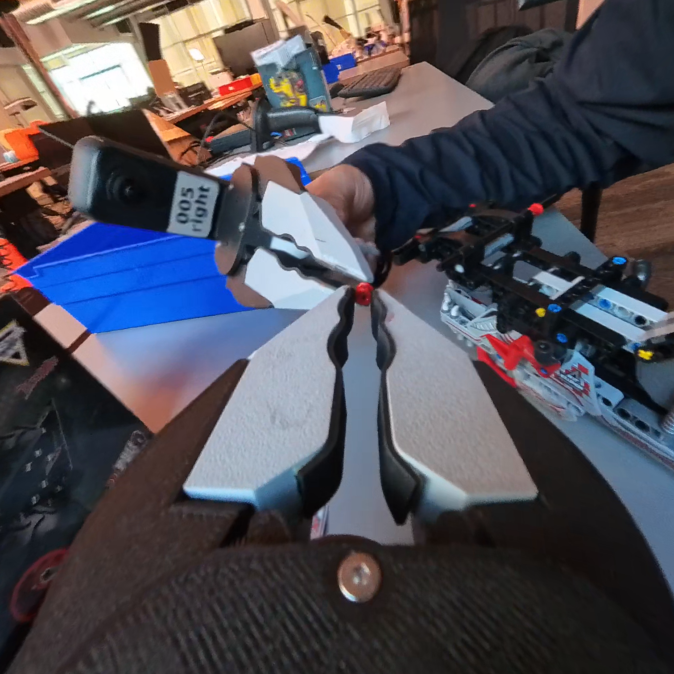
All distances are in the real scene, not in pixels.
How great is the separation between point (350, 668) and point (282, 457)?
0.035 m

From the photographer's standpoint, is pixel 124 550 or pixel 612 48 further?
pixel 612 48

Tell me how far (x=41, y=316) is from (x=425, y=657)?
2.350ft

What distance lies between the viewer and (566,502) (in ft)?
0.199

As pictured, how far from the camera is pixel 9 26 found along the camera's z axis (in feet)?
15.275

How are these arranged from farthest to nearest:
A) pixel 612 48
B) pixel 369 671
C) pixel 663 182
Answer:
1. pixel 663 182
2. pixel 612 48
3. pixel 369 671

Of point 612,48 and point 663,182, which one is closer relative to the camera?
point 612,48

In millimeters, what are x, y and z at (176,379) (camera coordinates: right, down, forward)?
(-147, 38, 350)

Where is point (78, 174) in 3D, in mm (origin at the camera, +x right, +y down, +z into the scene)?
(-135, -87, 199)

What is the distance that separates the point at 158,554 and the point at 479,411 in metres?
0.065

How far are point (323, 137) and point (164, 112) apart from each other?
3.413 metres

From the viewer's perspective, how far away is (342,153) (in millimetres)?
562

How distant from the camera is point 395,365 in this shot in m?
0.093

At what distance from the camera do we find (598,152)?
292 millimetres

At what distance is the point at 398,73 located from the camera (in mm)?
1066

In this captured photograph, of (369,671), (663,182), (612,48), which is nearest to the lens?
(369,671)

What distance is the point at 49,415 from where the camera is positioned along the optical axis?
0.215 meters

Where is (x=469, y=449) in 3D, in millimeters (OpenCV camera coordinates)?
(27, 22, 71)

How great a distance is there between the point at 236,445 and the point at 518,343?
0.500ft

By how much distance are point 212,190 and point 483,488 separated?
25.0 cm

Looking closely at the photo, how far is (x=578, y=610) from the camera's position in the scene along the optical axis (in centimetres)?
4.6

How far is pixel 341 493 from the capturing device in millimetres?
211

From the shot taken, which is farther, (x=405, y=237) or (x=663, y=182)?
(x=663, y=182)
